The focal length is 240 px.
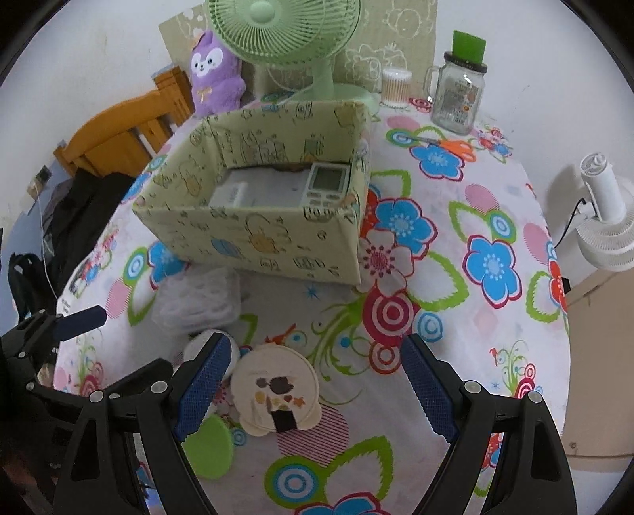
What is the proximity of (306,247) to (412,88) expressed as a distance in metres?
0.47

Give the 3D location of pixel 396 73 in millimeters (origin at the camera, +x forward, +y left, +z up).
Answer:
(306, -144, 348)

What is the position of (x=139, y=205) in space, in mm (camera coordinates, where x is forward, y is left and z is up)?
(177, 162, 61)

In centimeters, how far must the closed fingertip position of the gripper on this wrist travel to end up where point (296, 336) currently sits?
8.2

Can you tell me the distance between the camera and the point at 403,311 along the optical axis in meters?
0.20

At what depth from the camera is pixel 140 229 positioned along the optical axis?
0.977ft

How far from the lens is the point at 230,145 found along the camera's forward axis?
26.4cm

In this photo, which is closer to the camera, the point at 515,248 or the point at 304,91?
the point at 515,248

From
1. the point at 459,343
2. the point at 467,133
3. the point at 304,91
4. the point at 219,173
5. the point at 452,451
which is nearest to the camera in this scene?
the point at 452,451

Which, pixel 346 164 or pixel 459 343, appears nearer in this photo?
pixel 459 343

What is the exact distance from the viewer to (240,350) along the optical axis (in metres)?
0.21

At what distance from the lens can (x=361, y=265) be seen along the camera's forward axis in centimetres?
23.0

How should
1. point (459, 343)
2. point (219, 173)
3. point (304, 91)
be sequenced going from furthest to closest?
point (304, 91), point (219, 173), point (459, 343)

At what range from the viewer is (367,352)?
192mm

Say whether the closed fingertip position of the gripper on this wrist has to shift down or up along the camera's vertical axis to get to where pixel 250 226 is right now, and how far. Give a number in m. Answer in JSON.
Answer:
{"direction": "up", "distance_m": 0.066}

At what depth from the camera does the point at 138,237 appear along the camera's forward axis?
29.0 cm

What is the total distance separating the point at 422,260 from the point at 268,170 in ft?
0.71

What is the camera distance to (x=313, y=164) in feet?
0.86

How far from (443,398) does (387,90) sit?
47.6 cm

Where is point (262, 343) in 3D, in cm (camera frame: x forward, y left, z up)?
(20.7, 4.7, -6.4)

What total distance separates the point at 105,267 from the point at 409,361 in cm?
41.2

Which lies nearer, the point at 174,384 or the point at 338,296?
the point at 174,384

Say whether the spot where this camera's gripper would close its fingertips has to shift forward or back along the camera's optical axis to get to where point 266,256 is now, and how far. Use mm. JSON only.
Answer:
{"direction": "forward", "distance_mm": 60}

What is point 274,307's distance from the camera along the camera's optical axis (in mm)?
221

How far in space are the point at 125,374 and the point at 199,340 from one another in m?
0.13

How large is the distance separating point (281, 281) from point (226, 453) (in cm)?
17.1

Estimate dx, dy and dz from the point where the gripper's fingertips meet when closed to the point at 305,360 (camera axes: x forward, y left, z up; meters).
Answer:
(0.059, 0.009, -0.035)
